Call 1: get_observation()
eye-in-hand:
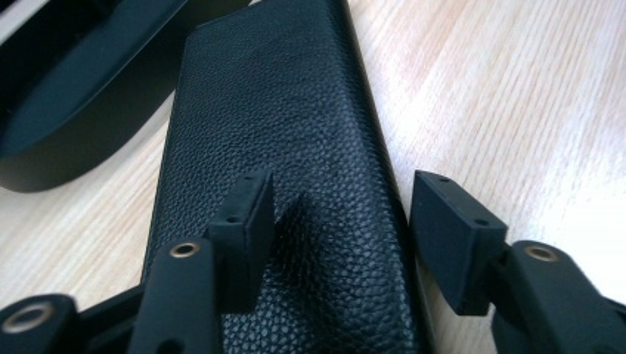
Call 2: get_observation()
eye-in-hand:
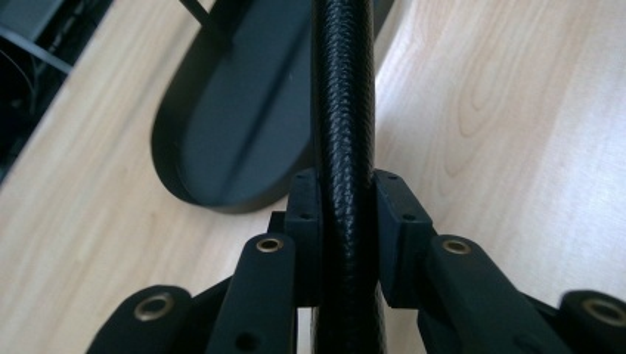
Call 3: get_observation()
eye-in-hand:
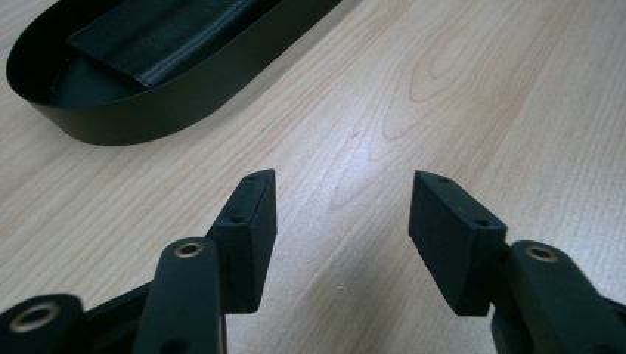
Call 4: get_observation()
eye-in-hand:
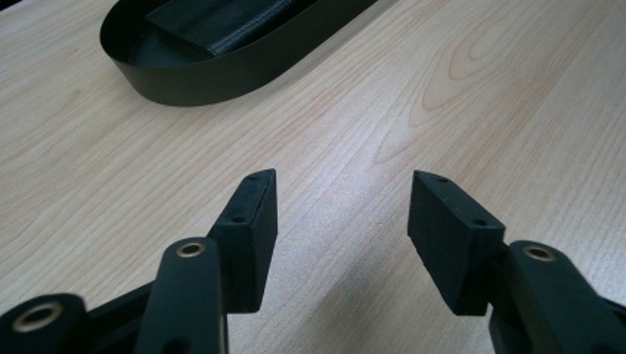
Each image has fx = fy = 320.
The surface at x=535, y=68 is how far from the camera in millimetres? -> 182 mm
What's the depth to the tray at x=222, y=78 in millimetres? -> 195 mm
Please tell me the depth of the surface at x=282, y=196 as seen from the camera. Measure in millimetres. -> 160 mm
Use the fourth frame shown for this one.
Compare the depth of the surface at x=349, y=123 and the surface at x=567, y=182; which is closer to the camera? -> the surface at x=567, y=182
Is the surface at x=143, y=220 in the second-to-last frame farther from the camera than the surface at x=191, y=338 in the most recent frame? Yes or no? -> yes
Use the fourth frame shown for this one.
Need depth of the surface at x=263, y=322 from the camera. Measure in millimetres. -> 128 mm
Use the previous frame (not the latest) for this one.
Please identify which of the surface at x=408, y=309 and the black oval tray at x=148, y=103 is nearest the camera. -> the surface at x=408, y=309
